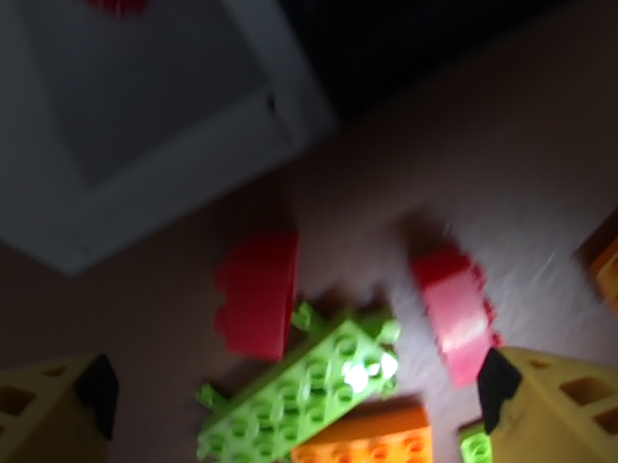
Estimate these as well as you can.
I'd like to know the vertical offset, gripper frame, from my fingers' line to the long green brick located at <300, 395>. That's 76 millimetres down, gripper frame.
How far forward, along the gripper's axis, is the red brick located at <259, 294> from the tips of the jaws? Roughly 45 millimetres.
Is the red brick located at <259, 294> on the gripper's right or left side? Left, I think.
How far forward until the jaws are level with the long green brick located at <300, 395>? It's 47 millimetres.
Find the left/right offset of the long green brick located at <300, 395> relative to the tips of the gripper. Roughly 3 millimetres to the right for the long green brick located at <300, 395>.
